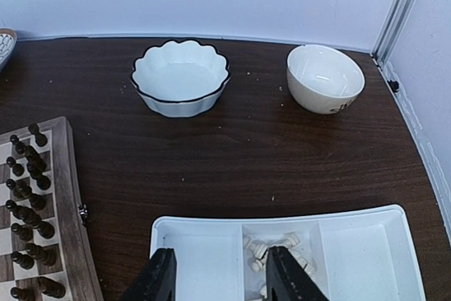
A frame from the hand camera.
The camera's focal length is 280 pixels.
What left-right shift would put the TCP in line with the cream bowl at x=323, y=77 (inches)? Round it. 7 to the right
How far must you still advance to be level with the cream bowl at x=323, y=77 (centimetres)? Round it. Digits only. 34
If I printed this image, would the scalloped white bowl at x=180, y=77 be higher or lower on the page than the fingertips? higher
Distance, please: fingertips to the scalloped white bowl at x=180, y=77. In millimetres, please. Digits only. 358
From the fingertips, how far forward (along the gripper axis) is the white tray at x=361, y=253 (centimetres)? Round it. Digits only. 11
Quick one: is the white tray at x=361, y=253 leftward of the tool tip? no
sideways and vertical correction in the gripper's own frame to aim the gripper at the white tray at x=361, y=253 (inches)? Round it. 6 to the right; 6 down
